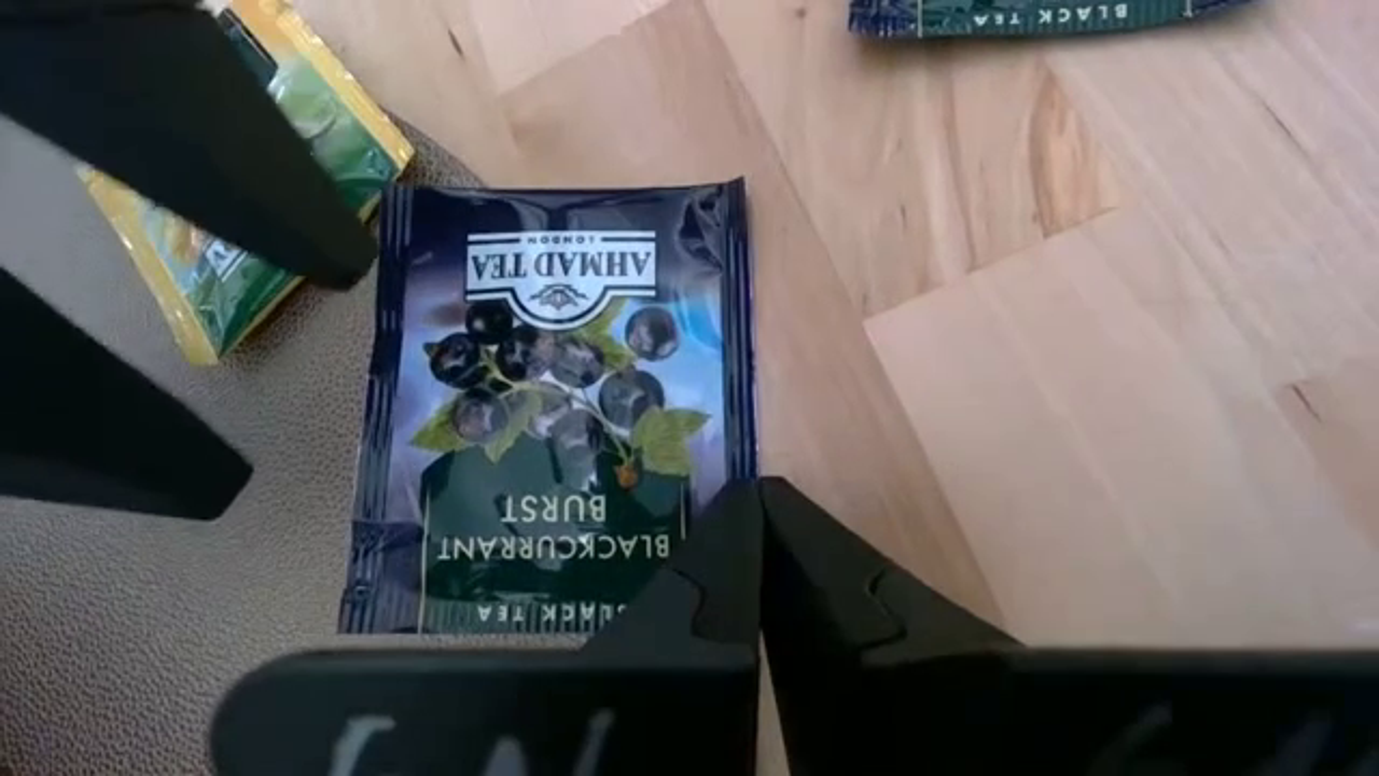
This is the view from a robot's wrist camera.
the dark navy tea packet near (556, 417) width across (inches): 2.4
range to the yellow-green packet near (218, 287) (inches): 5.2
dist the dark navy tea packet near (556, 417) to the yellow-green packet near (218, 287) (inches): 3.2
